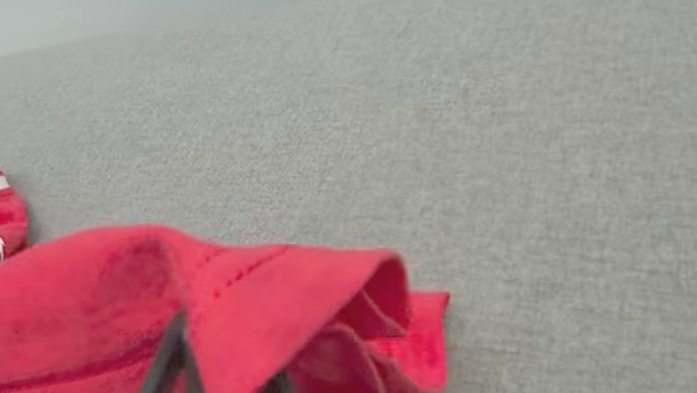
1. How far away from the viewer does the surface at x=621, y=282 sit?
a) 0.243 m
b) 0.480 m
a
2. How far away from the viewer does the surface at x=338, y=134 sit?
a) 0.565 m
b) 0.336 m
b
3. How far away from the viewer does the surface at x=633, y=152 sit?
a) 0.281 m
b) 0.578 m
a
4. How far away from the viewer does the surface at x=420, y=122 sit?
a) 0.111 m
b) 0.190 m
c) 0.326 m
c
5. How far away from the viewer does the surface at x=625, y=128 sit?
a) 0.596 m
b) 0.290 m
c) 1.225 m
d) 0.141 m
b
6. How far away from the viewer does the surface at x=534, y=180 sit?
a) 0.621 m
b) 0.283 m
b
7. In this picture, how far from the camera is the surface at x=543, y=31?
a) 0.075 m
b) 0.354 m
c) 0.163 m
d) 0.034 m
b
